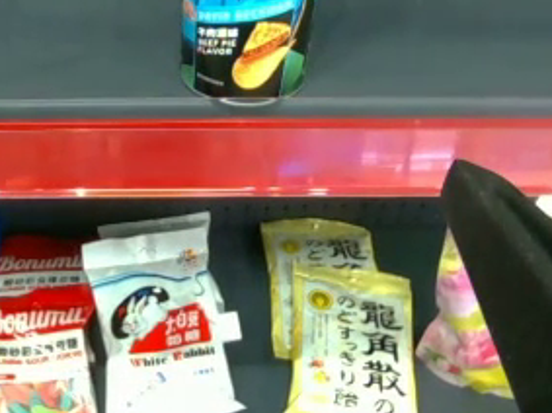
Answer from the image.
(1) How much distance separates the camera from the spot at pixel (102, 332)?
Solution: The depth is 663 millimeters.
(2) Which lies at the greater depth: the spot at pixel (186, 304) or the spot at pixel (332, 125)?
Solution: It would be the spot at pixel (186, 304).
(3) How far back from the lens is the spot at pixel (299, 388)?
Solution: 673 millimeters from the camera.
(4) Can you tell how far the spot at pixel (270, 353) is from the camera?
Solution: Its depth is about 718 millimeters.
